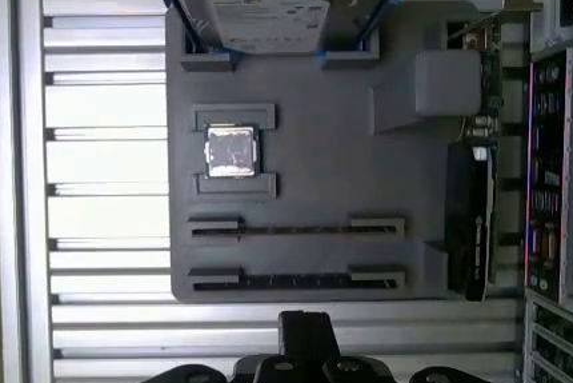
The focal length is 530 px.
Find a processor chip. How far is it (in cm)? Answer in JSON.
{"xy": [232, 144], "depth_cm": 35.3}
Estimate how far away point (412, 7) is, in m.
0.362
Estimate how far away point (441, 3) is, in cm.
36.3
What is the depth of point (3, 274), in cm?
37.7
